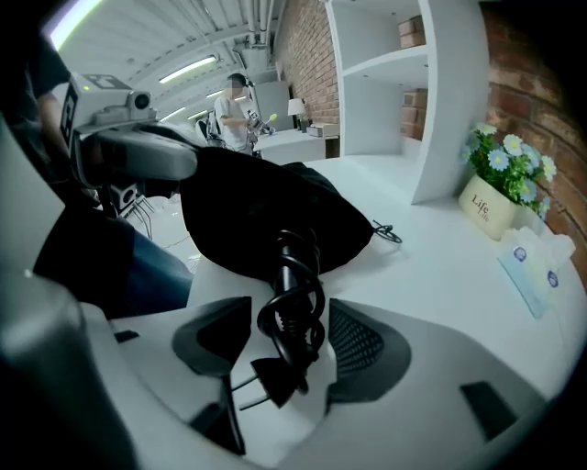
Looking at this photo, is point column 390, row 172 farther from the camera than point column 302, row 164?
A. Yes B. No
B
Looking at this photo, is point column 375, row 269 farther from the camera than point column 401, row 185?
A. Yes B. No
B
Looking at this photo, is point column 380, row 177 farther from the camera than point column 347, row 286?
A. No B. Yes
B
